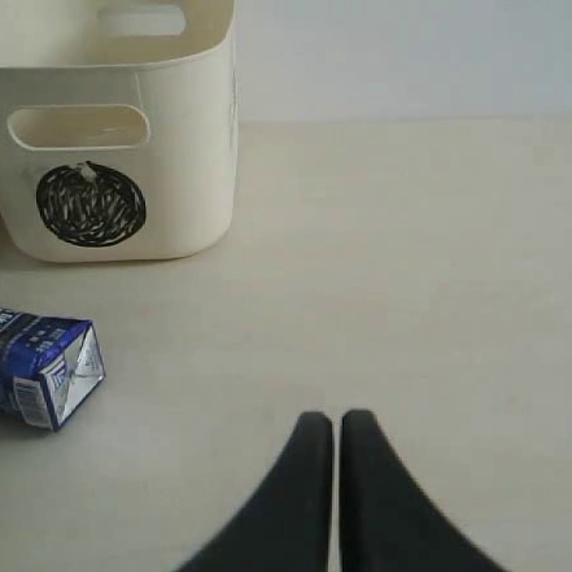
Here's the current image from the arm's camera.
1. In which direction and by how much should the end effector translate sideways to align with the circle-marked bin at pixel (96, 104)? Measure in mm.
Left: 142 millimeters.
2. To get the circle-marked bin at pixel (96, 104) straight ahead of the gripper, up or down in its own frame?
Up.
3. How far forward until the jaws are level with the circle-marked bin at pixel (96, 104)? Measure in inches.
11.5 inches.
